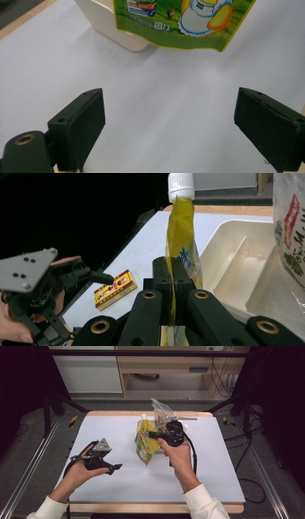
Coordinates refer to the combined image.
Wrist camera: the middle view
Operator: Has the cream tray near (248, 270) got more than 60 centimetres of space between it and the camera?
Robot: no
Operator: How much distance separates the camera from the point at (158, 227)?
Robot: 54.9 centimetres
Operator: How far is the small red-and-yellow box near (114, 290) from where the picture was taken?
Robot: 41.5 centimetres
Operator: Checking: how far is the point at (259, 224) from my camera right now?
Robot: 25.7 centimetres
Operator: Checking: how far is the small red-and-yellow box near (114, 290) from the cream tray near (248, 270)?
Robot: 31.7 centimetres
